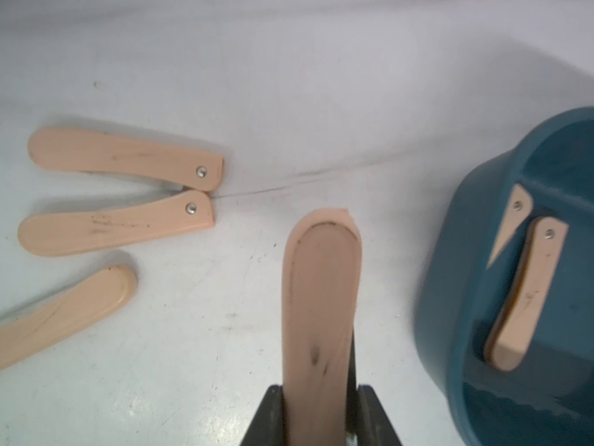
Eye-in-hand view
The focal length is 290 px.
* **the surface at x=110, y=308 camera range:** 0.164 metres
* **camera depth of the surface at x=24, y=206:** 0.168 metres
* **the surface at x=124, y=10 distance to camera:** 0.170 metres
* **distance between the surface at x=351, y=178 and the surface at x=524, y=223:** 0.115 metres
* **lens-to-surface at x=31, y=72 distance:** 0.167 metres
